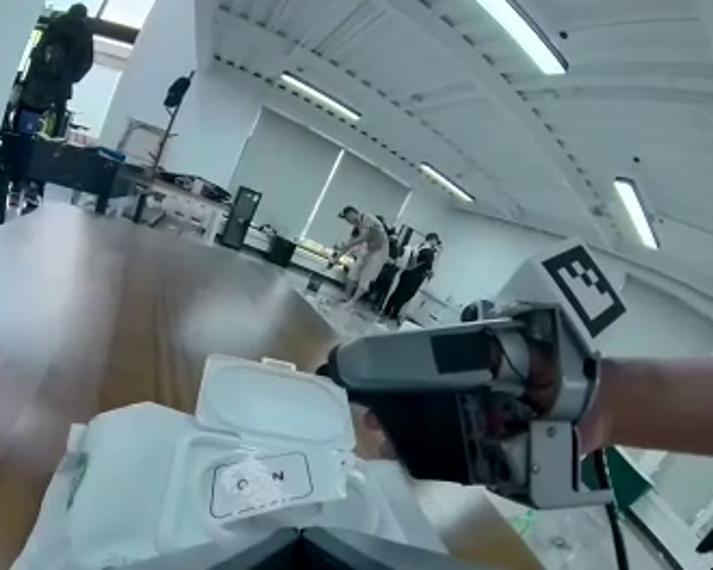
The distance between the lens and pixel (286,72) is 407.7 centimeters.
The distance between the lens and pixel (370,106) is 453.3 centimeters.
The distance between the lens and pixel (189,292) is 44.5 centimeters.
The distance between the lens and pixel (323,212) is 584.7 centimeters.
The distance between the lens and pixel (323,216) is 585.8 centimeters.
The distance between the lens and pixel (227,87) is 488.7 centimeters.
